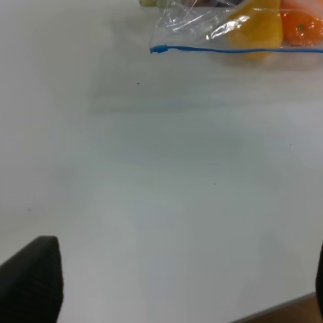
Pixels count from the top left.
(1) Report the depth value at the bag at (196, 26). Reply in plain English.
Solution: The estimated depth of the bag at (196, 26) from the camera is 19.6 inches.
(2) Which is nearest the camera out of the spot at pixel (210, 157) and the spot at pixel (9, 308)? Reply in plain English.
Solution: Of the spot at pixel (210, 157) and the spot at pixel (9, 308), the shallower in depth is the spot at pixel (9, 308).
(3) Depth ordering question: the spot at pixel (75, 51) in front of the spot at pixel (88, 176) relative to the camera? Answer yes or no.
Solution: No.
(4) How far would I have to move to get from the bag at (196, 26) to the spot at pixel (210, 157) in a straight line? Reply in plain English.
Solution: Between the bag at (196, 26) and the spot at pixel (210, 157), the distance is 7.5 inches.
